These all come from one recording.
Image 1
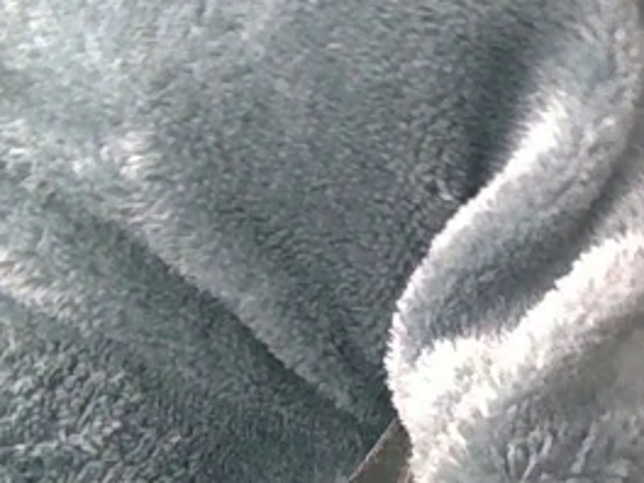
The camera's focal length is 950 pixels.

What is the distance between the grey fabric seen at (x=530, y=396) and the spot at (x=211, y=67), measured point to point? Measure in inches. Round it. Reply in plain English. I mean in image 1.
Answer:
The distance is about 2 in.
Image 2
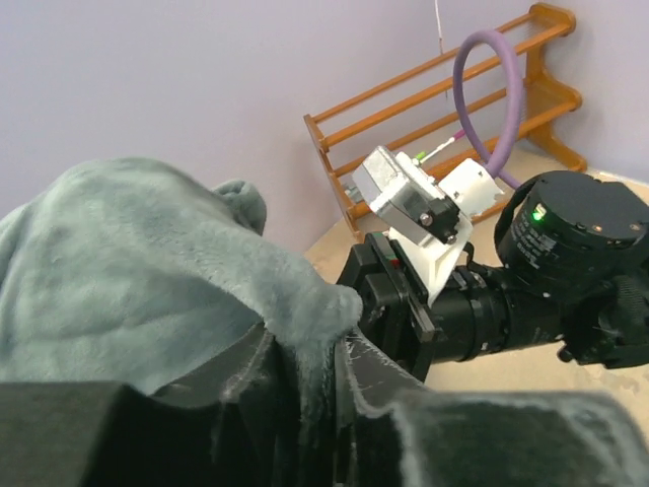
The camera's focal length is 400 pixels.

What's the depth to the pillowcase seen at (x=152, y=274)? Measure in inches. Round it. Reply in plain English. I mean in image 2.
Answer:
Approximately 6 in.
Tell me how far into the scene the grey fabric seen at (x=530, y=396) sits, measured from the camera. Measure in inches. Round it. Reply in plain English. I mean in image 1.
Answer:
Close to 4 in.
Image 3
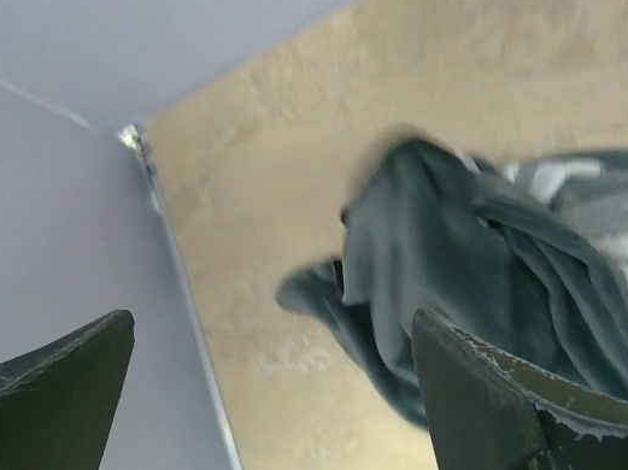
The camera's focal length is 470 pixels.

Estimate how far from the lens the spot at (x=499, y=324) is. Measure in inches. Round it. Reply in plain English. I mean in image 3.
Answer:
The spot at (x=499, y=324) sits about 13 in away.
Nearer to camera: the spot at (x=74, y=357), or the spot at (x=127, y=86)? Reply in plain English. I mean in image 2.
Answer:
The spot at (x=74, y=357) is closer to the camera.
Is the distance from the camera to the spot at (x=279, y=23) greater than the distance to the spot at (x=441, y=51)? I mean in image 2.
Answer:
No
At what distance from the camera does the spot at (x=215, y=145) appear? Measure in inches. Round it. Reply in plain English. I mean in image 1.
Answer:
It's 4 in away.
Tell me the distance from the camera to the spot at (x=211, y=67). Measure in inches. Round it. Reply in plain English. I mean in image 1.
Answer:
Estimated at 4 in.
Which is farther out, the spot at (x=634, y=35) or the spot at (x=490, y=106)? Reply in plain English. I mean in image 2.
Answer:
the spot at (x=490, y=106)
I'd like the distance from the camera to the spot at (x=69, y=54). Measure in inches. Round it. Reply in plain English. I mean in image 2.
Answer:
Approximately 20 in.
